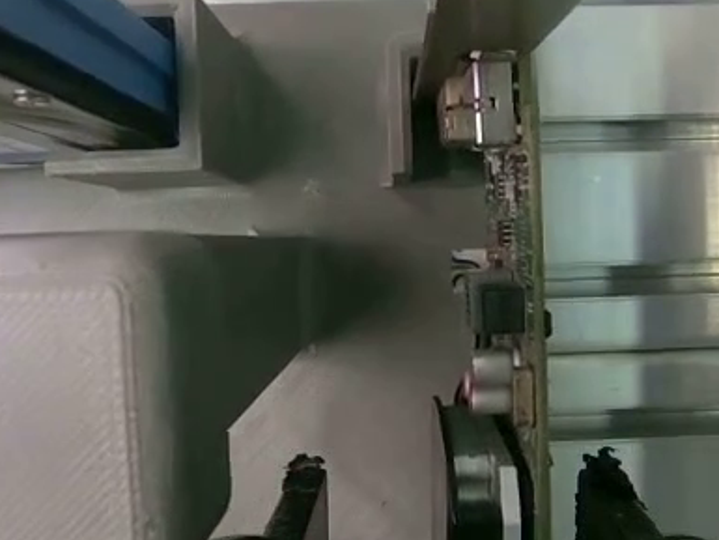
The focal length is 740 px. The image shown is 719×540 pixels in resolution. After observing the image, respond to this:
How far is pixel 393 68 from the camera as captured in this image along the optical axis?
15.5cm

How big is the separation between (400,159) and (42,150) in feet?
0.247

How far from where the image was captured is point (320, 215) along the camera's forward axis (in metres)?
0.196

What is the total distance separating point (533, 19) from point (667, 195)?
0.397ft

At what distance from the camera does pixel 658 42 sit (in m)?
0.193

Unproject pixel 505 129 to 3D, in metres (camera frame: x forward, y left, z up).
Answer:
(0.114, -0.023, 0.022)

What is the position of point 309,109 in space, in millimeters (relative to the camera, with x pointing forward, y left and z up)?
(195, 13, 42)

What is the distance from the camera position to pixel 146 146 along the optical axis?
16.0cm

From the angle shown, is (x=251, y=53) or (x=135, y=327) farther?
(x=251, y=53)

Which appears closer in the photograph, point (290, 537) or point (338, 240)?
point (290, 537)

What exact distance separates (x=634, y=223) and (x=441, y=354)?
0.209 ft

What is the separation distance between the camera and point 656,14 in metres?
0.192

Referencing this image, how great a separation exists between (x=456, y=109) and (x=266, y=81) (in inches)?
3.31

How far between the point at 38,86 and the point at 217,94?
0.063 m

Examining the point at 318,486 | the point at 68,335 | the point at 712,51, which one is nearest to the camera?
the point at 68,335

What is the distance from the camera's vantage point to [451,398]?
196 millimetres

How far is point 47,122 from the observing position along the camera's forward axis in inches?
5.15

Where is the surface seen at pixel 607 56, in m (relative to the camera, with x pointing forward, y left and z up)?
(0.194, -0.068, 0.058)

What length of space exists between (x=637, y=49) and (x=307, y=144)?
0.093 m

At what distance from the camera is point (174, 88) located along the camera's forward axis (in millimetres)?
159

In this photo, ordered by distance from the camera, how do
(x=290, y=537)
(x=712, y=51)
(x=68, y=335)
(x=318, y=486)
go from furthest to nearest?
(x=712, y=51) > (x=318, y=486) > (x=290, y=537) > (x=68, y=335)

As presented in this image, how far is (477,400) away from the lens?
12.9 cm

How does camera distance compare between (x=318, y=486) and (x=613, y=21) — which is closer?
(x=318, y=486)
